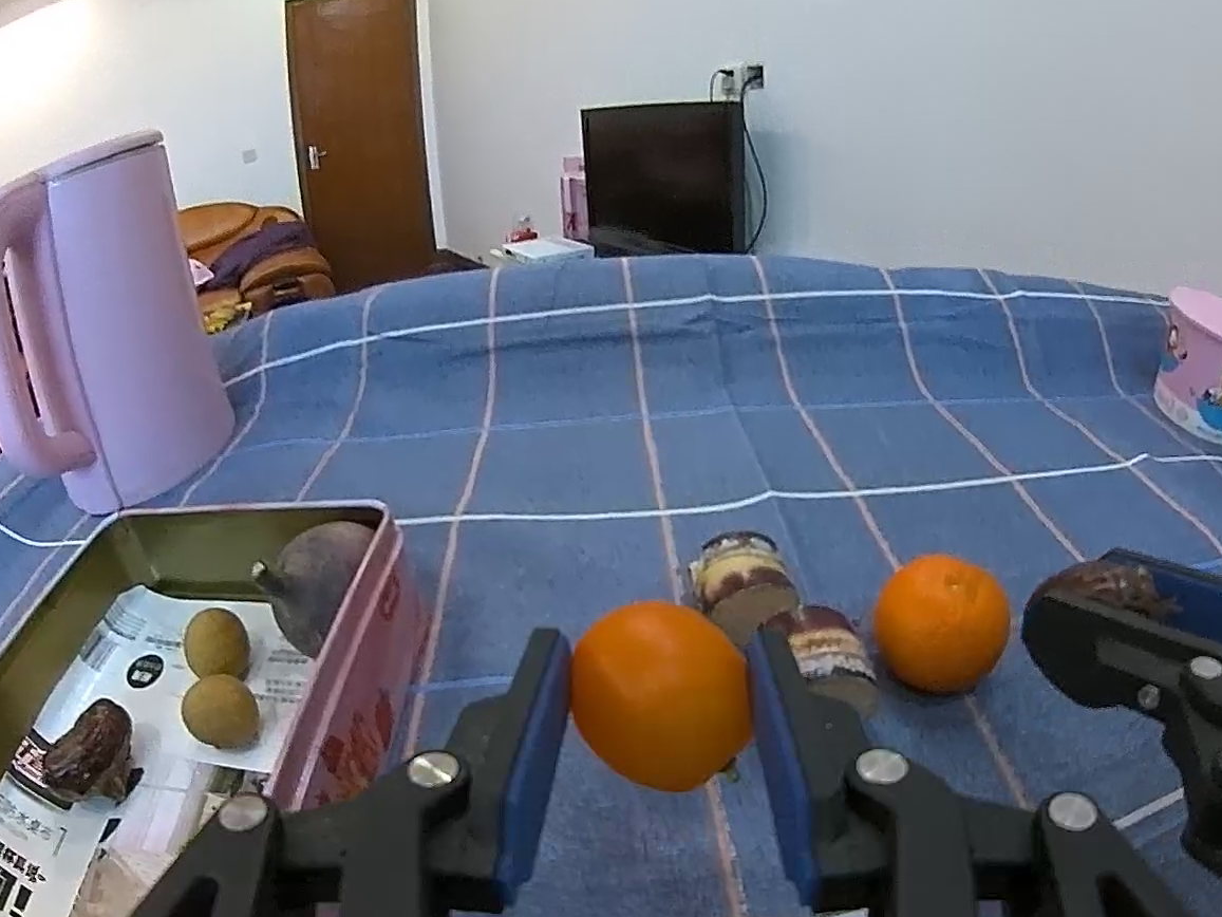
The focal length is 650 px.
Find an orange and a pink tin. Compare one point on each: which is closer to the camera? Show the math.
Orange: at (661, 707), depth ~ 11.0 cm
Pink tin: at (1206, 363), depth ~ 31.4 cm
Depths: 11.0 < 31.4
Closer: orange
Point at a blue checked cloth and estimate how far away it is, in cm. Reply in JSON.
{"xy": [556, 430], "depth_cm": 34.7}
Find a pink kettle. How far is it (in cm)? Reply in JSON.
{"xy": [109, 396], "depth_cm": 26.8}
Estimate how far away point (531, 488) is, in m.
0.298
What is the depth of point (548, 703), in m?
0.097
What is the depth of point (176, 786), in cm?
15.0
